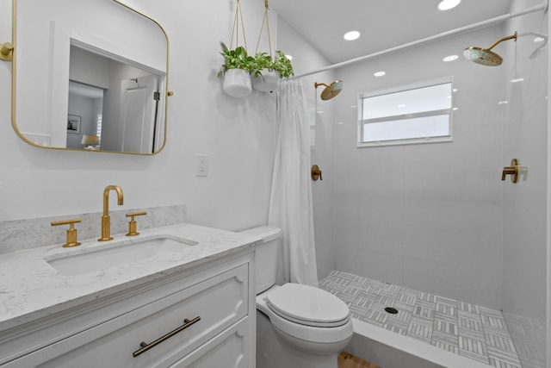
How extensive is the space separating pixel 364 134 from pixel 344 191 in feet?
2.24

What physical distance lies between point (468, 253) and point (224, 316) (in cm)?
234

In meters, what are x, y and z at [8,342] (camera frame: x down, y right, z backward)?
(0.29, -0.49, -0.46)

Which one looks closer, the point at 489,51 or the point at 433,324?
the point at 489,51

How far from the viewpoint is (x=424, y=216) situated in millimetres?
2449

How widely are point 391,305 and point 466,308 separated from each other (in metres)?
0.63

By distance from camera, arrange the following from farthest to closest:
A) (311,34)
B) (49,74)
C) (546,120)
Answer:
(311,34)
(546,120)
(49,74)

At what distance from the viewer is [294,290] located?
151cm

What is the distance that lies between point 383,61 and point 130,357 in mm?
3074

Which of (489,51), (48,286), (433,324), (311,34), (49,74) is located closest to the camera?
(48,286)

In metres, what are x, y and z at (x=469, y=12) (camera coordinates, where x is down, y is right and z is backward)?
(-1.38, 1.56, -2.03)

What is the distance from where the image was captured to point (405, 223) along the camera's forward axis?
8.34 feet

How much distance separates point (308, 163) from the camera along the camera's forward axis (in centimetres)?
198

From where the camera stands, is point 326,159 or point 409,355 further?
point 326,159

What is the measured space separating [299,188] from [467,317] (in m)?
1.74

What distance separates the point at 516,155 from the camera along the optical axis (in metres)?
1.65

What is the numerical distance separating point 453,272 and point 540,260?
1.26 meters

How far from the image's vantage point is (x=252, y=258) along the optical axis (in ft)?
3.36

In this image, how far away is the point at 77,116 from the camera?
101 cm

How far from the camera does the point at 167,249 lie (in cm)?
110

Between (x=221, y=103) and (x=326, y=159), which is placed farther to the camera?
(x=326, y=159)

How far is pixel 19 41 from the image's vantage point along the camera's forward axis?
871 millimetres

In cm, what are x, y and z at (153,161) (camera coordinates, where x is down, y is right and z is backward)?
(-11, -61, -126)
